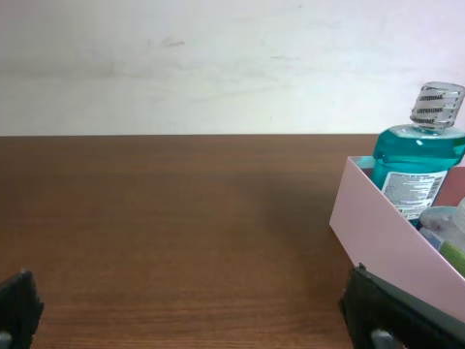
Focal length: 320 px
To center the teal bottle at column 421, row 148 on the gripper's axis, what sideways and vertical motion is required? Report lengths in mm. right 207 and down 31
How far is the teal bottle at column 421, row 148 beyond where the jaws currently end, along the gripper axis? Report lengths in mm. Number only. 194
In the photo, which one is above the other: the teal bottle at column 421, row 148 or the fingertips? the teal bottle at column 421, row 148
